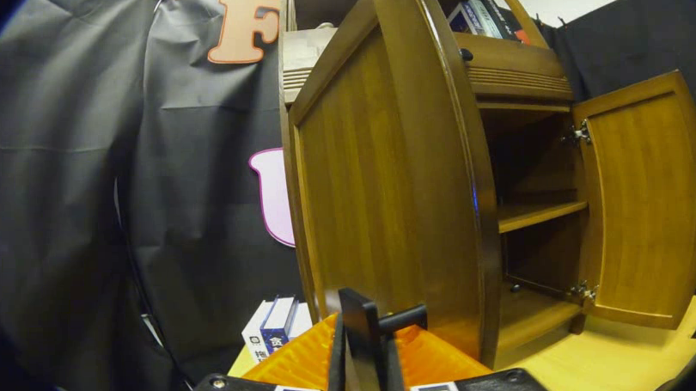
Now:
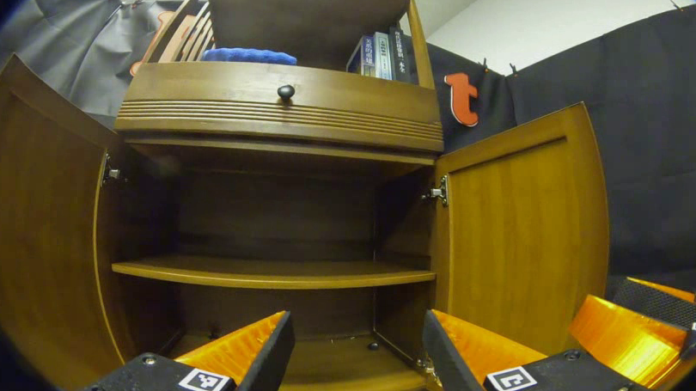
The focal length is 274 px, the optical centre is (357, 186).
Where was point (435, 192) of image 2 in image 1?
[577, 133]
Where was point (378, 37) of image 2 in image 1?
[474, 3]
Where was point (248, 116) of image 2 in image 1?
hidden
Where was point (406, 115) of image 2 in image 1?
[548, 74]
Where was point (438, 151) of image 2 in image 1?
[571, 100]
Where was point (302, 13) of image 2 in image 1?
out of view
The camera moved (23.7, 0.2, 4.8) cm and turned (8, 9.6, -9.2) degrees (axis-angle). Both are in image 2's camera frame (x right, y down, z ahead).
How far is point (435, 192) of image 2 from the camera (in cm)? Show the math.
Same point in image 1: (577, 133)
Lens distortion: too large to triangulate
Depth by eye ≈ 41.3 cm
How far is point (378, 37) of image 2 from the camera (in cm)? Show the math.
Same point in image 1: (474, 3)
Lens distortion: too large to triangulate
Depth by eye ≈ 59.1 cm
